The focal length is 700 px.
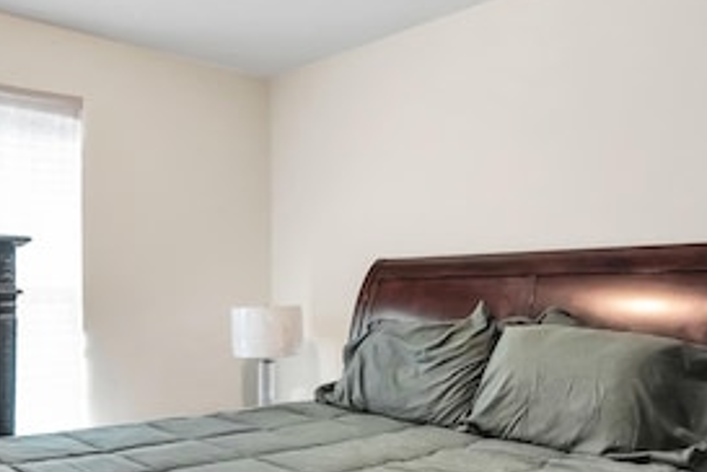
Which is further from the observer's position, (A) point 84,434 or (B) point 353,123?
(B) point 353,123

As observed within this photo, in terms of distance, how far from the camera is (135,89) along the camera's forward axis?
3.46 m

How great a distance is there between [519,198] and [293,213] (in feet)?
4.50

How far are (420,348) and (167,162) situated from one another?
5.58 ft

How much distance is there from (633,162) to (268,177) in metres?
2.02

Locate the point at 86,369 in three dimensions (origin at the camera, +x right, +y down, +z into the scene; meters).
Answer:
(-1.25, 0.62, 3.10)

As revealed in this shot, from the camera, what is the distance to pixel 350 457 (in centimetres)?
194

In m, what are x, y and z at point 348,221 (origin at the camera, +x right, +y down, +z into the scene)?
(-0.05, -0.06, 3.64)

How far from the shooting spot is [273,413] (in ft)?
8.50

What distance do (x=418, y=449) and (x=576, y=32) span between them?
1.73m

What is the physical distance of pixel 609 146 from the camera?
275 centimetres

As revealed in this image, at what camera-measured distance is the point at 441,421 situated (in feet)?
7.98

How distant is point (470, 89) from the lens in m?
3.19

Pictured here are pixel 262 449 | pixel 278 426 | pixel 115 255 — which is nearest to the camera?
pixel 262 449

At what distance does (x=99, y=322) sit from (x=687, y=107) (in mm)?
2521

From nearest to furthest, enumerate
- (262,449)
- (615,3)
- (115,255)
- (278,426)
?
(262,449) → (278,426) → (615,3) → (115,255)

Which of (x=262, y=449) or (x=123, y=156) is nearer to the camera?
(x=262, y=449)

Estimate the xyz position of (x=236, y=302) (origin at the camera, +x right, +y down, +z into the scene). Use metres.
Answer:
(-0.66, 0.37, 3.84)

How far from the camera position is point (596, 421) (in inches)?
80.4

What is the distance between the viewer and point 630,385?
2069 millimetres

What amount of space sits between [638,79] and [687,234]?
0.58 m

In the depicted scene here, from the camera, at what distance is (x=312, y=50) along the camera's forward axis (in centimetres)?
369

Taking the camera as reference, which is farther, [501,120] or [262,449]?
[501,120]
